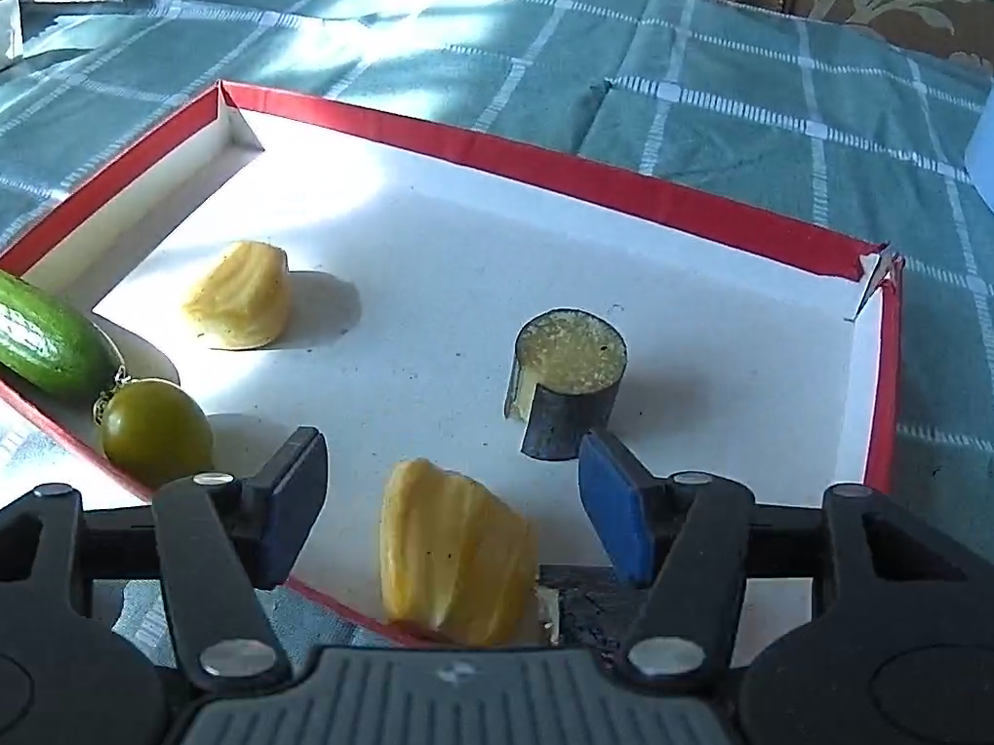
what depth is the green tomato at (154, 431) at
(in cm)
19.8 centimetres

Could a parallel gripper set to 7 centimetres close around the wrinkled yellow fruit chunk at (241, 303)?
Yep

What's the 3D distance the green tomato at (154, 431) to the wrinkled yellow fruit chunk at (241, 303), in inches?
2.3 inches

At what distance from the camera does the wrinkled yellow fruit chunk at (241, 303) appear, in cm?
24.3 centimetres

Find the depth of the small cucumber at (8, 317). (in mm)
226 millimetres

